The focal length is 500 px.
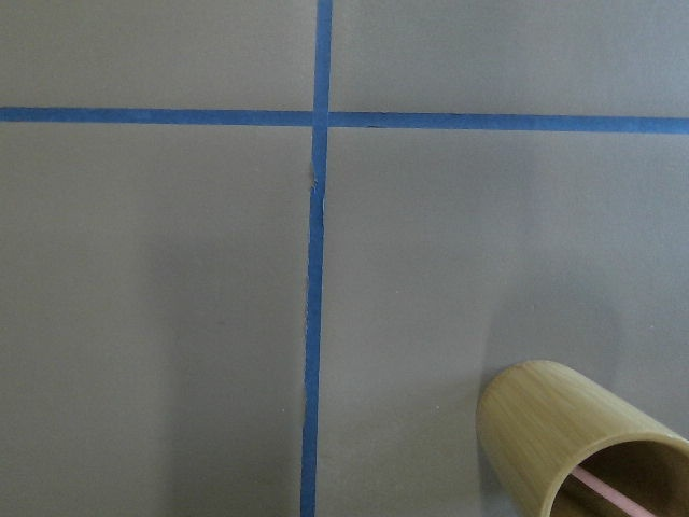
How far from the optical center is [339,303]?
1.096ft

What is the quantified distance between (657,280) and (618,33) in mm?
162

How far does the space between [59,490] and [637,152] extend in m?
0.45

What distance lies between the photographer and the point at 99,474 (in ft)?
1.13

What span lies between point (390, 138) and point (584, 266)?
0.499 ft

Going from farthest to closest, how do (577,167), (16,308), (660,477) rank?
(16,308) → (577,167) → (660,477)

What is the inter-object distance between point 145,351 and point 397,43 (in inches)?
10.53

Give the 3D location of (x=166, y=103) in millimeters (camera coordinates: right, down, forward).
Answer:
(-121, -103, 336)

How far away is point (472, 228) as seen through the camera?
0.33m

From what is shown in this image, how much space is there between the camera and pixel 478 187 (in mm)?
327

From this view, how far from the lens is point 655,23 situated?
31.9cm

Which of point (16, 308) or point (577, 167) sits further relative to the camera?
point (16, 308)

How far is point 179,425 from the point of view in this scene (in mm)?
341

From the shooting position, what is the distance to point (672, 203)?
0.32 meters

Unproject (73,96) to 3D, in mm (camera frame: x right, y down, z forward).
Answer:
(-185, -109, 338)

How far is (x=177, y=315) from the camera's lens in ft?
1.11

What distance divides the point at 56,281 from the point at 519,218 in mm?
317

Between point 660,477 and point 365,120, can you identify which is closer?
point 660,477

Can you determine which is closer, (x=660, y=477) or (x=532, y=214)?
(x=660, y=477)

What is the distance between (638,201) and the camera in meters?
0.32

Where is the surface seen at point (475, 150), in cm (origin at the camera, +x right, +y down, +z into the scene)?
(8.5, -7.0, 32.7)

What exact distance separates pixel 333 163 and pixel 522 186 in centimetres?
12.5

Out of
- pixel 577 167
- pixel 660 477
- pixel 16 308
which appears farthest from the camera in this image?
pixel 16 308
